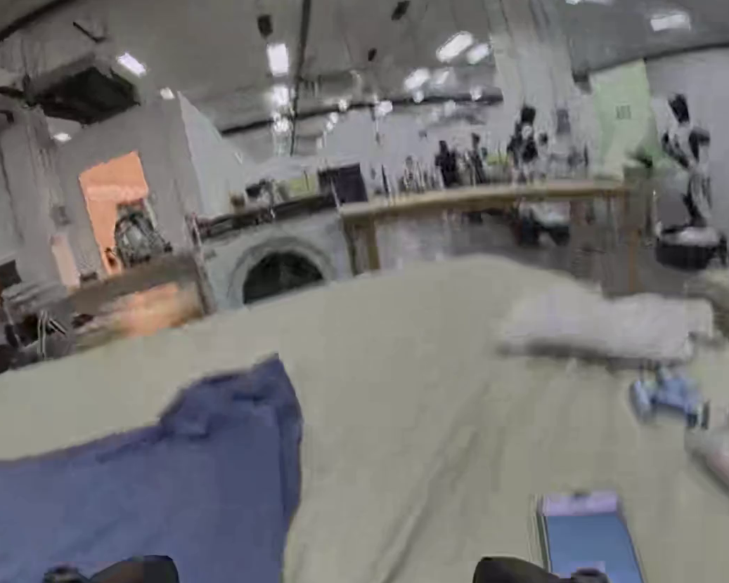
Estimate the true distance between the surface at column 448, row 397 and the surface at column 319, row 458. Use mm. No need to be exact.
about 175 millimetres
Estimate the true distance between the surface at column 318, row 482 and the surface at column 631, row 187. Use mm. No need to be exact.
about 2359 millimetres
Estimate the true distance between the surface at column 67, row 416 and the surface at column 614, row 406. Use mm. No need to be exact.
about 874 millimetres
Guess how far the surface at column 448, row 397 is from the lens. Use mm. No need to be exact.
about 470 millimetres
